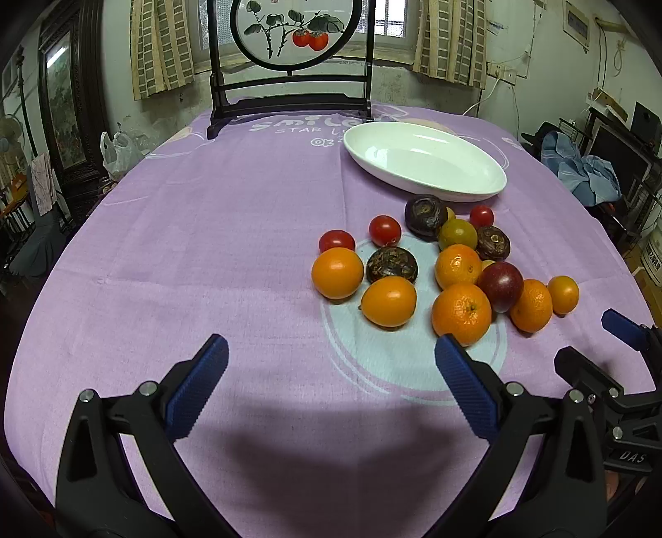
depth reading for pixel 316,363: 159 millimeters
pixel 120,204 camera distance: 278 millimeters
range to pixel 512,288: 152 millimeters
depth reading for pixel 202,95: 918 millimeters
